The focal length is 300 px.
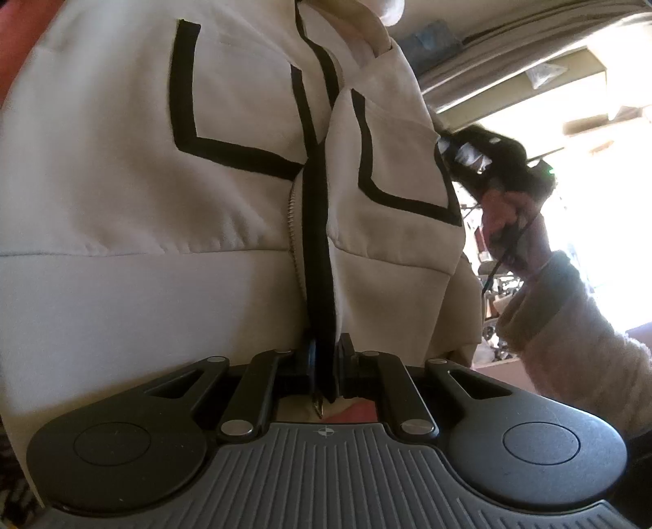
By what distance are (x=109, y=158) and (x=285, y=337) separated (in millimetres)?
112

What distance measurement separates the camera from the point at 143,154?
109 millimetres

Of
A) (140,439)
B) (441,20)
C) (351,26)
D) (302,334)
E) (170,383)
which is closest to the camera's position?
(140,439)

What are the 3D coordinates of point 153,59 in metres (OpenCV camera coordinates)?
(-0.093, -0.115, 0.120)

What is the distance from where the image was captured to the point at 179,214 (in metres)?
0.12

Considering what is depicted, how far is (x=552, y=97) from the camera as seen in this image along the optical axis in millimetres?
1402

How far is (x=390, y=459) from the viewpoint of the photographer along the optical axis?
0.05 metres

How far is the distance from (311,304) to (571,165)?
2.89 m

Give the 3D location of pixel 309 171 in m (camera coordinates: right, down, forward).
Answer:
(-0.009, -0.060, 0.181)

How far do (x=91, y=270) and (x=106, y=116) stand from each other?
0.230 feet

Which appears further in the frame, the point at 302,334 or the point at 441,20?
the point at 441,20

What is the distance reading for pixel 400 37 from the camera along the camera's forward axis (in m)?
1.41

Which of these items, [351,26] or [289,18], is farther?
[351,26]

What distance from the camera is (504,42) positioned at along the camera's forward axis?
45.31 inches

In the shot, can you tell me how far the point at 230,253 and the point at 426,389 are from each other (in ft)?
0.31

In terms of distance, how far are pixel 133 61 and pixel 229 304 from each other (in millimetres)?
137

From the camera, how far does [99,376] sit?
0.249 ft

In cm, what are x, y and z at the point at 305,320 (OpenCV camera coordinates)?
(-1.0, 2.5, 15.4)

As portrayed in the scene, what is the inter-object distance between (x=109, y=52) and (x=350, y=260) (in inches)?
7.21

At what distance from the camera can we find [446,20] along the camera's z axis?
4.169ft

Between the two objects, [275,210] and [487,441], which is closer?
[487,441]

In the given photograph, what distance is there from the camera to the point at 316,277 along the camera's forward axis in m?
0.15

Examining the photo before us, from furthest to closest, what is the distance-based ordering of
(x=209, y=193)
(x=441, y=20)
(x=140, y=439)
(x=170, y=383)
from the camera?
(x=441, y=20)
(x=209, y=193)
(x=170, y=383)
(x=140, y=439)
